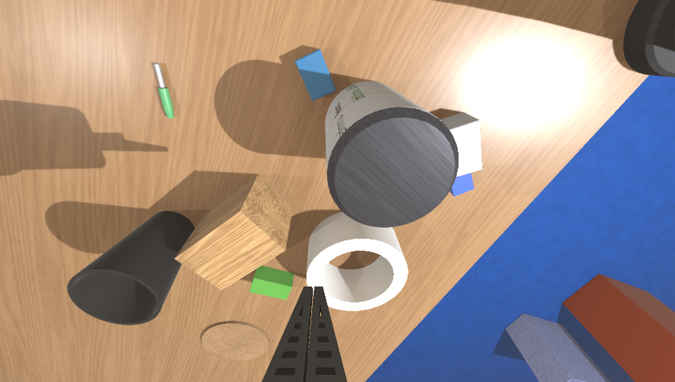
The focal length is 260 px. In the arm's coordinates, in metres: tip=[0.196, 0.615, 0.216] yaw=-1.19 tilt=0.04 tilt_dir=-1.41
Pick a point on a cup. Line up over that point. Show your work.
Cup: at (136, 263)
Spot straight below the gripper: (318, 160)
Error right in the image ≈ -0.144 m
Error up in the image ≈ -0.050 m
Image right, in the arm's axes = (cos(yaw), sin(yaw)) = (cos(-1.19), sin(-1.19)) = (0.372, -0.928)
Image up, in the arm's axes = (-sin(yaw), cos(yaw)) = (0.928, 0.372)
Move = error right × image right + error up × image up = -0.144 × (0.372, -0.928) + (-0.050) × (0.928, 0.372) = (-0.100, 0.115) m
Target = tip + move = (0.196, 0.615) + (-0.100, 0.115) = (0.096, 0.730) m
Distance to move = √((-0.100)² + 0.115²) = 0.152 m
Already lined up (within 0.02 m)? 0.152 ≥ 0.02, so no
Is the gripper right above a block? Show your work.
Block: at (238, 234)
Spot straight below the gripper: (318, 160)
Error right in the image ≈ -0.066 m
Error up in the image ≈ -0.035 m
Image right, in the arm's axes = (cos(yaw), sin(yaw)) = (cos(-1.19), sin(-1.19)) = (0.372, -0.928)
Image up, in the arm's axes = (-sin(yaw), cos(yaw)) = (0.928, 0.372)
Move = error right × image right + error up × image up = -0.066 × (0.372, -0.928) + (-0.035) × (0.928, 0.372) = (-0.057, 0.048) m
Target = tip + move = (0.196, 0.615) + (-0.057, 0.048) = (0.139, 0.663) m
Distance to move = √((-0.057)² + 0.048²) = 0.075 m
Lined up (within 0.02 m)? 0.075 ≥ 0.02, so no
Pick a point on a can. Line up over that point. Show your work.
Can: at (386, 156)
Spot straight below the gripper: (318, 160)
Error right in the image ≈ 0.039 m
Error up in the image ≈ 0.048 m
Image right, in the arm's axes = (cos(yaw), sin(yaw)) = (cos(-1.19), sin(-1.19)) = (0.372, -0.928)
Image up, in the arm's axes = (-sin(yaw), cos(yaw)) = (0.928, 0.372)
Move = error right × image right + error up × image up = 0.039 × (0.372, -0.928) + 0.048 × (0.928, 0.372) = (0.059, -0.018) m
Target = tip + move = (0.196, 0.615) + (0.059, -0.018) = (0.255, 0.597) m
Distance to move = √(0.059² + (-0.018)²) = 0.062 m
Already lined up (within 0.02 m)? 0.062 ≥ 0.02, so no
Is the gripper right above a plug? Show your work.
Plug: at (164, 93)
Spot straight below the gripper: (318, 160)
Error right in the image ≈ -0.122 m
Error up in the image ≈ 0.064 m
Image right, in the arm's axes = (cos(yaw), sin(yaw)) = (cos(-1.19), sin(-1.19)) = (0.372, -0.928)
Image up, in the arm's axes = (-sin(yaw), cos(yaw)) = (0.928, 0.372)
Move = error right × image right + error up × image up = -0.122 × (0.372, -0.928) + 0.064 × (0.928, 0.372) = (0.014, 0.137) m
Target = tip + move = (0.196, 0.615) + (0.014, 0.137) = (0.210, 0.752) m
Distance to move = √(0.014² + 0.137²) = 0.138 m
Lined up (within 0.02 m)? 0.138 ≥ 0.02, so no
